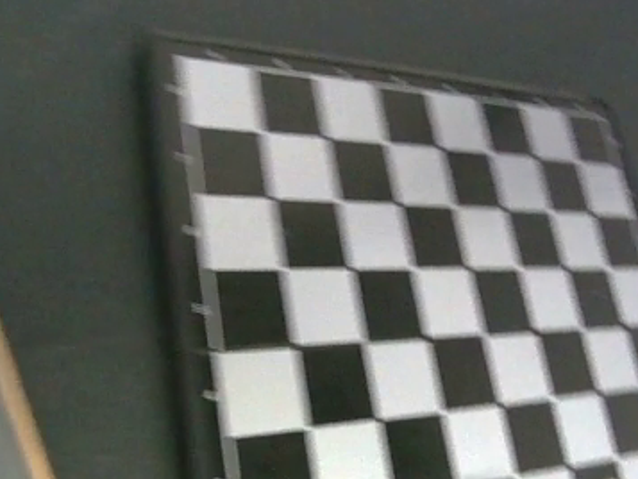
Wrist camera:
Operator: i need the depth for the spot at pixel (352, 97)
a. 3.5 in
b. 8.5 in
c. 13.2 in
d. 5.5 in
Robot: c
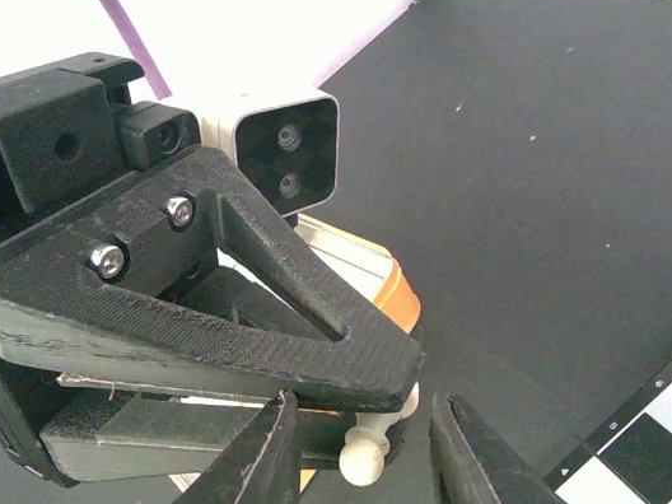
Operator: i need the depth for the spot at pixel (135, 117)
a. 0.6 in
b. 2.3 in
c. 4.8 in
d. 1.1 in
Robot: c
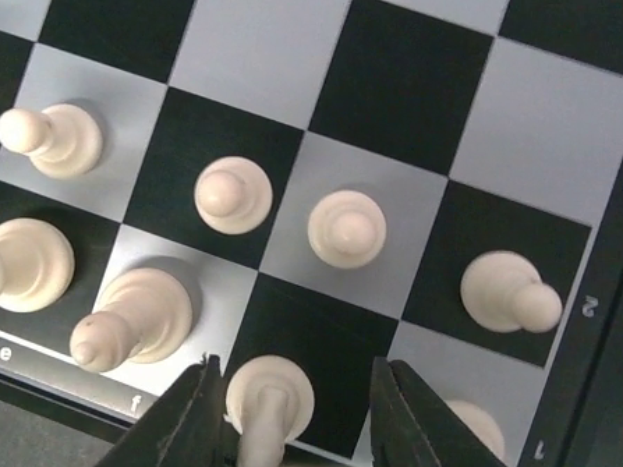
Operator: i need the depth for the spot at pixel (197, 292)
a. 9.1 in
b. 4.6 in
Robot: b
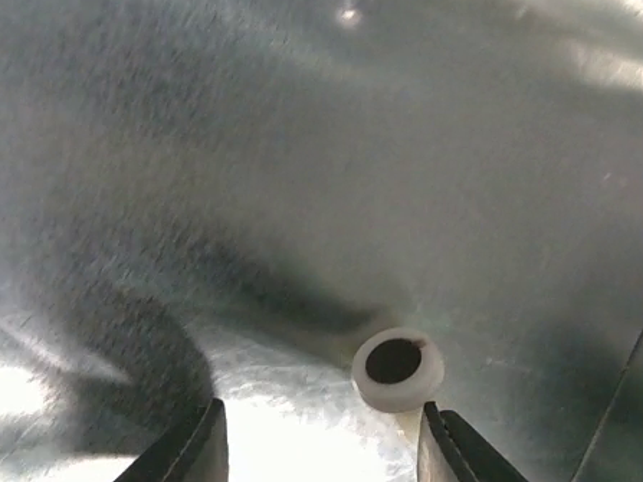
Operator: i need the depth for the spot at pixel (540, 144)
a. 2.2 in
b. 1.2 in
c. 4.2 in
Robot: c
